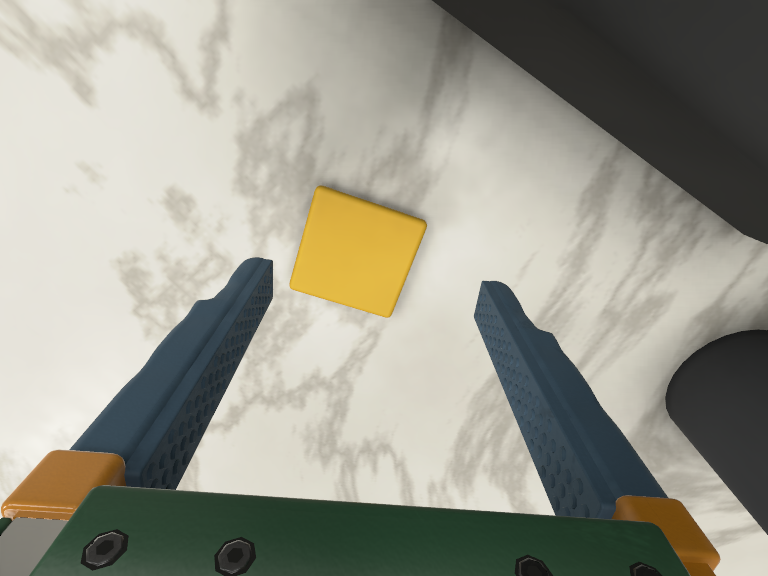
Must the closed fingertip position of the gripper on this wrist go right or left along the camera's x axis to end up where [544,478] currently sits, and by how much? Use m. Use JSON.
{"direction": "right", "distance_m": 0.041}

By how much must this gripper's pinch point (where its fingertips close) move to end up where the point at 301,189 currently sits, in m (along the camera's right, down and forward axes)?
(-0.039, -0.051, 0.048)

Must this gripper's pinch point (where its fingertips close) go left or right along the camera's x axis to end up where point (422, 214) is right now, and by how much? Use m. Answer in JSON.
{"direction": "right", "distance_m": 0.023}

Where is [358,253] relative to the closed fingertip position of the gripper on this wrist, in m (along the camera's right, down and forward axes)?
(-0.010, -0.018, 0.054)

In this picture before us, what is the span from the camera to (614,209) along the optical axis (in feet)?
0.725

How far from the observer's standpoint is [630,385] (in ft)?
0.887

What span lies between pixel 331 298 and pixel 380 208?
0.187 feet

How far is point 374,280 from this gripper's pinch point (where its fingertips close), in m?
0.061

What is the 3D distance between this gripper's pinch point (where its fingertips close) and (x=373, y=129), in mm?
85

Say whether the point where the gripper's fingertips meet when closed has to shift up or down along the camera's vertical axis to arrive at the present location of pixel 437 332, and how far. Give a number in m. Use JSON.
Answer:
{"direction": "down", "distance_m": 0.026}

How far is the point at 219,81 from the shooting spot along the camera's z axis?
0.639 ft

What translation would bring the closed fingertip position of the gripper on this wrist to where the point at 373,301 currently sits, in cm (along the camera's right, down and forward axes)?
(-0.3, 0.7, 6.7)

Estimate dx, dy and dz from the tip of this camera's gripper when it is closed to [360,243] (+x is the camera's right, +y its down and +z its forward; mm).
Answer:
(-9, -23, 52)

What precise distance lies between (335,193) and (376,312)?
0.070 metres

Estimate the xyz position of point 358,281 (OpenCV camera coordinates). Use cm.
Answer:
(-1.4, -0.4, 23.0)

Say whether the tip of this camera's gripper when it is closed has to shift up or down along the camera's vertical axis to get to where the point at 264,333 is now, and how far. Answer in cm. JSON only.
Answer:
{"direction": "down", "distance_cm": 2.7}

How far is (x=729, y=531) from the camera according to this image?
33.2cm

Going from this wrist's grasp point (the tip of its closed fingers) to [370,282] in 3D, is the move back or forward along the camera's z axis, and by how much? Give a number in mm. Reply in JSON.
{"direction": "forward", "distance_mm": 62}

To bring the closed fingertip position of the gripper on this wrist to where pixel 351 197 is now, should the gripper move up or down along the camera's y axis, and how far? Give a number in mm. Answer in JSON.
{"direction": "up", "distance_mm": 46}

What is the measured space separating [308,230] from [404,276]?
5.6 centimetres
